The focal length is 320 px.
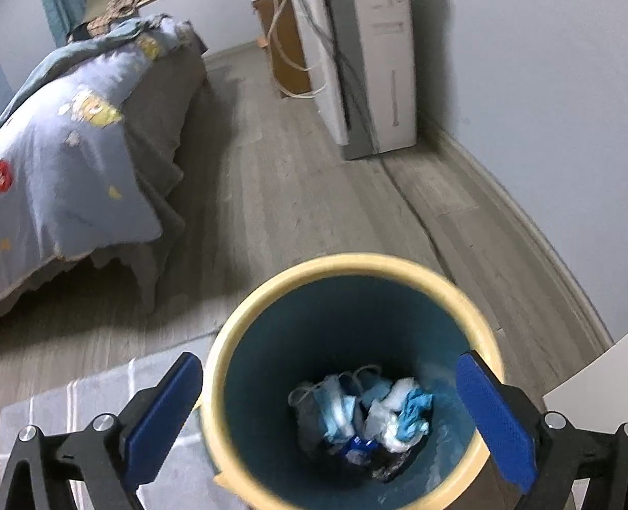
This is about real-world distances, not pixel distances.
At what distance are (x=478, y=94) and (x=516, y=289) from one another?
16.72 inches

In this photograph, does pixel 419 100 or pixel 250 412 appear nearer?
pixel 250 412

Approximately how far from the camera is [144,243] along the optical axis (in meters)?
0.64

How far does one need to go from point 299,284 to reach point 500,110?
0.54m

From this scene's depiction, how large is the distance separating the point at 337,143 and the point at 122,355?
0.82 meters

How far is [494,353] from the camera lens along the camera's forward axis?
0.719 feet

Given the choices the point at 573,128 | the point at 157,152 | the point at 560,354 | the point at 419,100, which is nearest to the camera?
the point at 573,128

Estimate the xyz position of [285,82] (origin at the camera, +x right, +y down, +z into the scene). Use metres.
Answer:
(-0.135, -0.775, 1.260)

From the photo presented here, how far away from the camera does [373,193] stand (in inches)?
30.45

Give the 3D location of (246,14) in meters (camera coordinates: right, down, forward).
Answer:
(-0.637, -2.192, 2.189)

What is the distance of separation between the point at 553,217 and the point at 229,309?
0.66 metres

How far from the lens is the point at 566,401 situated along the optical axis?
0.31m

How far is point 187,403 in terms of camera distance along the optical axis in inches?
3.56

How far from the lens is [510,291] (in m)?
0.52

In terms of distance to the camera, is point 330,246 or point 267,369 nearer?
point 267,369

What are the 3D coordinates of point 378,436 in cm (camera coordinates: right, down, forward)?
(8.6, 24.9, 37.4)

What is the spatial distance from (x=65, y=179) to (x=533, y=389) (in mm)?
908

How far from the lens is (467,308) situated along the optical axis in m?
0.25

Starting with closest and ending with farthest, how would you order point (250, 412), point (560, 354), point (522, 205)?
point (250, 412)
point (560, 354)
point (522, 205)

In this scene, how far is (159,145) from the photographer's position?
0.82 meters

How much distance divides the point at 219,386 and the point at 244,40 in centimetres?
307.6

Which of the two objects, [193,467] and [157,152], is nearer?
[193,467]

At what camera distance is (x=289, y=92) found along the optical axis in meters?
1.30
